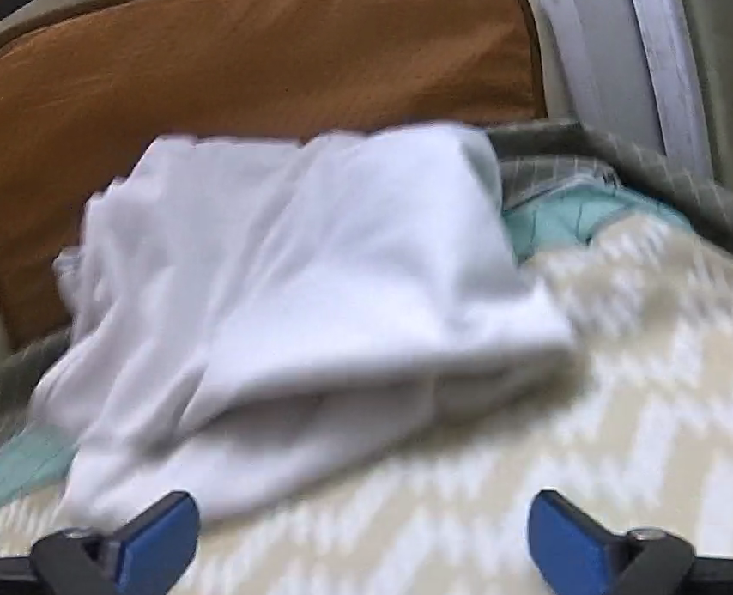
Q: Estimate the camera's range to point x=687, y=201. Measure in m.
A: 0.267 m
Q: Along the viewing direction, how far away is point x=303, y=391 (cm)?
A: 18.2 cm
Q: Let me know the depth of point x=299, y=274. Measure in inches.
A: 8.6 in
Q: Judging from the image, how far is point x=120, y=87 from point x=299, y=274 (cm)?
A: 17.3 cm
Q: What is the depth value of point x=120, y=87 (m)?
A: 0.307 m
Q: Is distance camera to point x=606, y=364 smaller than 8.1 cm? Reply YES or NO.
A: NO
